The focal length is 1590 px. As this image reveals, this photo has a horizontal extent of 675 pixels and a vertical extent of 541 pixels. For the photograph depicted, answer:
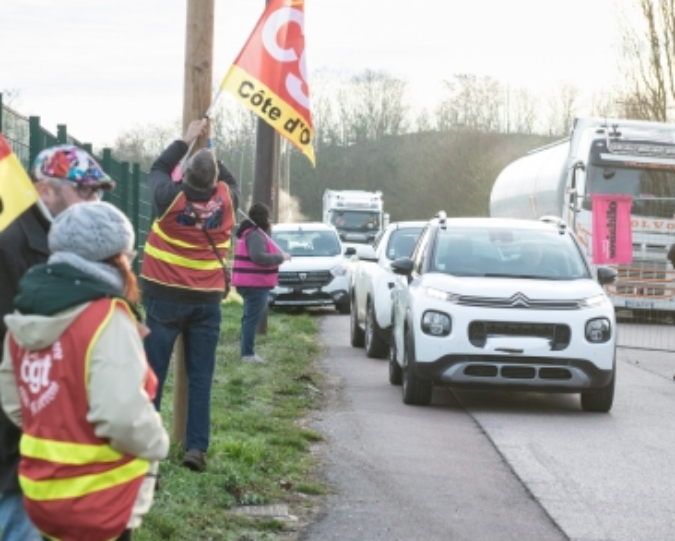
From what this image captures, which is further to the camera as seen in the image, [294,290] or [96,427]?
[294,290]

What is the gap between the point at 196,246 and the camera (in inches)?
367

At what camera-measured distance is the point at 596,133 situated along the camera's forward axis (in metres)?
29.4

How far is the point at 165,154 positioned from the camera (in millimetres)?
9247

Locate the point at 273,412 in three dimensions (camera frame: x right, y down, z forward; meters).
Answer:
(-0.52, 1.17, 13.02)

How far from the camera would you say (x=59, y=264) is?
14.1 ft

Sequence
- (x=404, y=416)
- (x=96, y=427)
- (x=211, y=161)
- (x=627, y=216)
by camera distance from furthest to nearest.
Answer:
1. (x=627, y=216)
2. (x=404, y=416)
3. (x=211, y=161)
4. (x=96, y=427)

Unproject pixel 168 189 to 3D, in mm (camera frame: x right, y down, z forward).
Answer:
(-988, -475, 9256)

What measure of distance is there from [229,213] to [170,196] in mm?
402

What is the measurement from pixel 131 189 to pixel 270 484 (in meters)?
10.6

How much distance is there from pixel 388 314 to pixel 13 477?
13.9 meters

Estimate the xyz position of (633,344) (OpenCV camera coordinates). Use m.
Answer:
(4.37, 1.09, 23.61)

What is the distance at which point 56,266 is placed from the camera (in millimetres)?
4293

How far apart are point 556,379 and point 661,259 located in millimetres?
15037

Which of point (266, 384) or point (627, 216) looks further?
point (627, 216)

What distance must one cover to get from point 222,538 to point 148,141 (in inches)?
2196

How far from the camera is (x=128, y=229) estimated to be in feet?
14.6

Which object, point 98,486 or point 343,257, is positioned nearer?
point 98,486

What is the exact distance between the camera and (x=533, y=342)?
13719 millimetres

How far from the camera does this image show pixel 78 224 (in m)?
4.31

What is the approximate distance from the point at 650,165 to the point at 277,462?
20031mm

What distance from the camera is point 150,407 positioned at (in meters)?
4.22

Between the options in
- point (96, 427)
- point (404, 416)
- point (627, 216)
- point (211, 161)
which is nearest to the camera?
point (96, 427)
